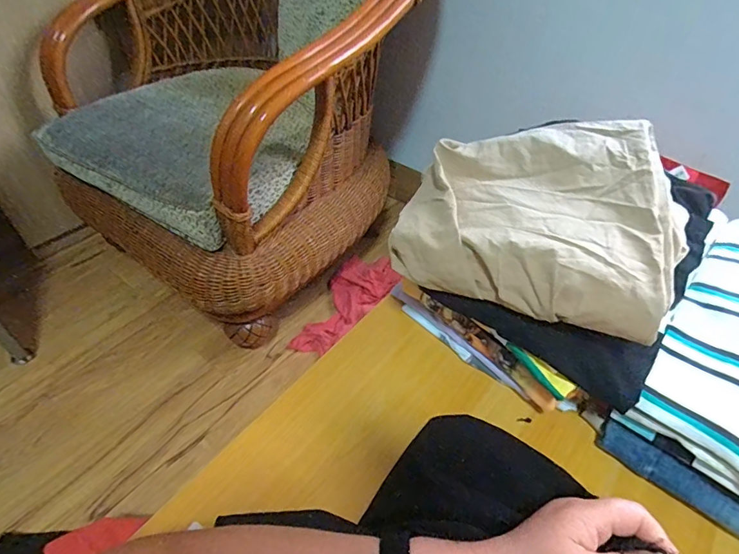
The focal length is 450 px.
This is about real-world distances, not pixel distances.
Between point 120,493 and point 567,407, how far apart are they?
857 millimetres

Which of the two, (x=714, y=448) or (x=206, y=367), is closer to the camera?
(x=714, y=448)

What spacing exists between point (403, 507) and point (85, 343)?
102.7cm

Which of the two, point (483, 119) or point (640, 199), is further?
point (483, 119)

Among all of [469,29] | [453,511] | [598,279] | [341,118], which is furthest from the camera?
[469,29]

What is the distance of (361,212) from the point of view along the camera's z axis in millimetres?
1068

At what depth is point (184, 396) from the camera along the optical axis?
1018 millimetres

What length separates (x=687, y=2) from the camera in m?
0.82

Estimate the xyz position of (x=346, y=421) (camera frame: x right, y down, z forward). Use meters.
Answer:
(-0.023, 0.147, 0.458)

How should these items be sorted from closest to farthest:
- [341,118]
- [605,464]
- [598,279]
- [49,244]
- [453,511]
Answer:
[598,279] → [453,511] → [605,464] → [341,118] → [49,244]

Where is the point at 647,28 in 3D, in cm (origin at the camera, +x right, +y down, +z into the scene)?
(54.2, -48.5, 87.9)

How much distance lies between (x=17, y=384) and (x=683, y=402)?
124.5 centimetres

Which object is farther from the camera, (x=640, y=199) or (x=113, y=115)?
(x=113, y=115)

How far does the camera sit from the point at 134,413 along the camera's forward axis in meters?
0.99

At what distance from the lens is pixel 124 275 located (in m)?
1.28

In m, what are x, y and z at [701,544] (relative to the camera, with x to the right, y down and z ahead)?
(0.276, 0.222, 0.375)

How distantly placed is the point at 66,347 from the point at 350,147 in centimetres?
83.7

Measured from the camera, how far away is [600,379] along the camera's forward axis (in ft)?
1.26

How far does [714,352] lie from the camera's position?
37.9 centimetres

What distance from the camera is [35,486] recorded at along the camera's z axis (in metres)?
0.89

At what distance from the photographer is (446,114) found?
1.17 m

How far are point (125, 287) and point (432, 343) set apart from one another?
1055 millimetres

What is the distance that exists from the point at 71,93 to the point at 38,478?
875mm
